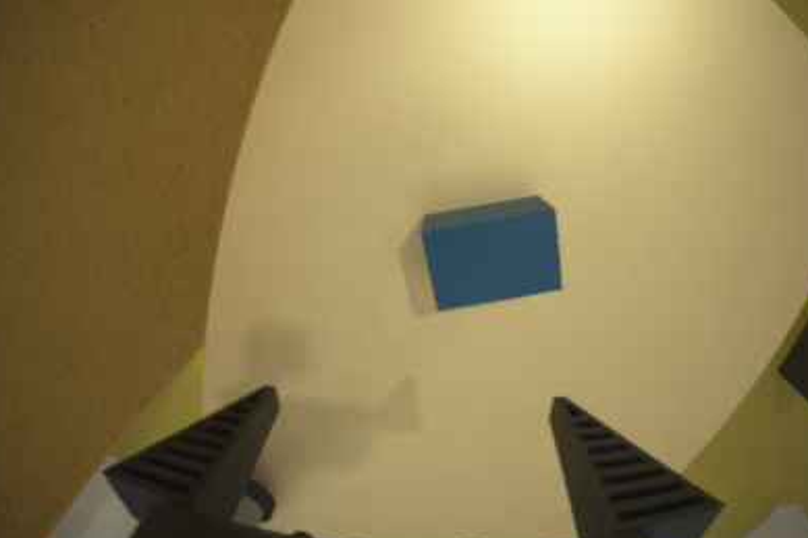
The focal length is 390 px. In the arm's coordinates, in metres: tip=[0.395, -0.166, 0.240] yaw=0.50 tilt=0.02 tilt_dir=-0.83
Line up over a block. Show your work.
Block: at (493, 252)
Where the gripper would land: (427, 256)
Error right in the image: about 0.041 m
Error up in the image: about 0.020 m
Image right, in the arm's axes = (cos(yaw), sin(yaw)) = (cos(0.50), sin(0.50)) = (0.878, 0.479)
Image up, in the arm's axes = (-sin(yaw), cos(yaw)) = (-0.479, 0.878)
Move = error right * image right + error up * image up = 0.041 * (0.878, 0.479) + 0.020 * (-0.479, 0.878) = (0.026, 0.037) m
Target = tip + move = (0.395, -0.166) + (0.026, 0.037) = (0.421, -0.129) m
Distance to move = sqrt(0.026^2 + 0.037^2) = 0.045 m
Lined up to begin with (within 0.02 m)? 0.045 >= 0.02, so no
